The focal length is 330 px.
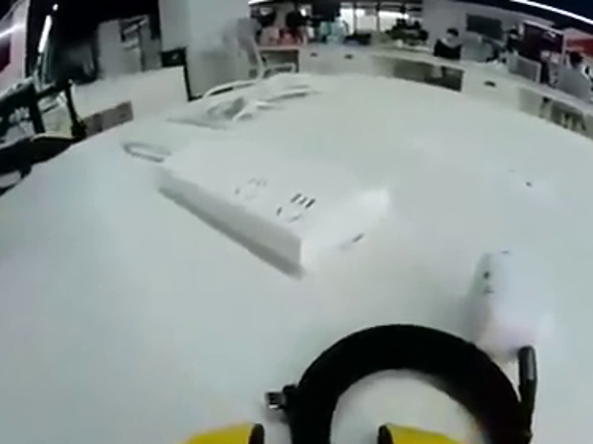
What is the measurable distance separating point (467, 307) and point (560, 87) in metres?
4.050

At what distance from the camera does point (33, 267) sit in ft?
0.747

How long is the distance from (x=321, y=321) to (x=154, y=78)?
2212mm

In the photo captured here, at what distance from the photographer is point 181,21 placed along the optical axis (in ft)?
12.534

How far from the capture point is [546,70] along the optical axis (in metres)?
2.689

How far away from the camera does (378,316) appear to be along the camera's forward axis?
16.2 centimetres

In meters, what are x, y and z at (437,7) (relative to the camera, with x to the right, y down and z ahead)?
(1.858, -3.184, 3.743)

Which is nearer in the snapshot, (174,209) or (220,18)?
(174,209)

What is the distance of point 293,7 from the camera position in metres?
4.290

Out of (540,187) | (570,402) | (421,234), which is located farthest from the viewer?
(540,187)

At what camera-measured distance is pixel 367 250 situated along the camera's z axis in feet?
0.691

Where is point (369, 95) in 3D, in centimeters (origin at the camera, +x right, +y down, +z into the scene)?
(15.0, -28.0, 68.1)

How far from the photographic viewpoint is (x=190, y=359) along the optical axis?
0.480ft

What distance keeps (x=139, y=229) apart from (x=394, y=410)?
22.9 centimetres

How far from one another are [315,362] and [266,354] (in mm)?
28

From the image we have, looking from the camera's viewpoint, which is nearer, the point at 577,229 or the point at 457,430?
the point at 457,430

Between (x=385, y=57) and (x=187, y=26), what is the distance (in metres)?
2.880

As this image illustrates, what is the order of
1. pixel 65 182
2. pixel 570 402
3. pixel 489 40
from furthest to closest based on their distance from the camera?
pixel 489 40 → pixel 65 182 → pixel 570 402

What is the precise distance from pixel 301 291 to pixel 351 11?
16.919 feet

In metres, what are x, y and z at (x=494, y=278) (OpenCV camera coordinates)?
(0.090, 0.023, 0.133)

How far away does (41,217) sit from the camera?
12.31 inches

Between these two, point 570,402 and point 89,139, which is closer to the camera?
point 570,402

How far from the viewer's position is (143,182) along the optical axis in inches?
13.31
